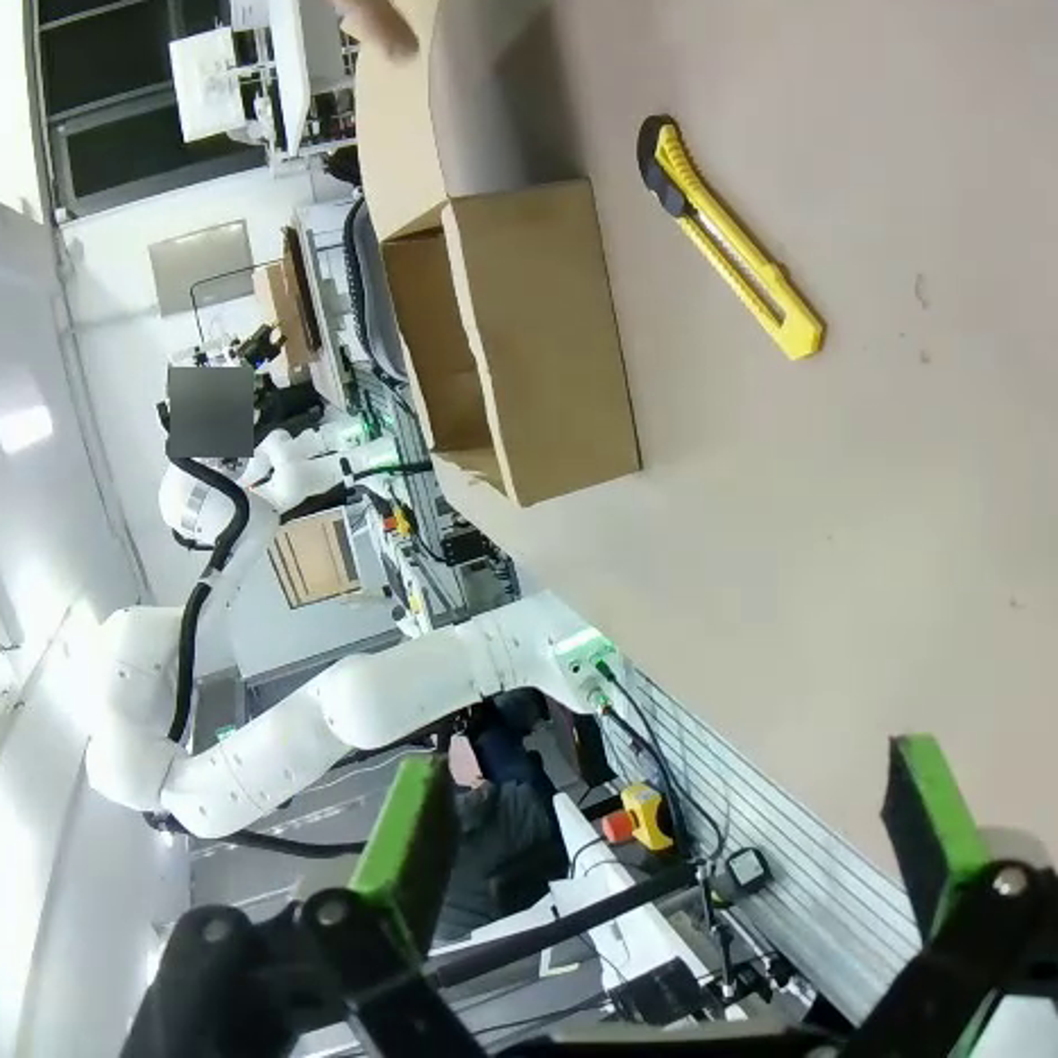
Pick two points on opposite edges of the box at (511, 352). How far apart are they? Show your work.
True span ≈ 17.9 cm
Edge pixels: (482, 194), (539, 499)
Apparent span = √((539 − 482)² + (499 − 194)²) = 310 px
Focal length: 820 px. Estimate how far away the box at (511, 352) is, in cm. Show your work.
Depth = focal length × true span / apparent span = 820 × 17.9 / 310 = 47.3 cm
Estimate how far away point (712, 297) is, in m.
0.375
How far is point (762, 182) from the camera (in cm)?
31.0
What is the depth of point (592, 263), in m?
0.459
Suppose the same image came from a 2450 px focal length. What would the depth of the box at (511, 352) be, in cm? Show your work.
Depth = focal length × true span / apparent span = 2450 × 17.9 / 310 = 141.5 cm
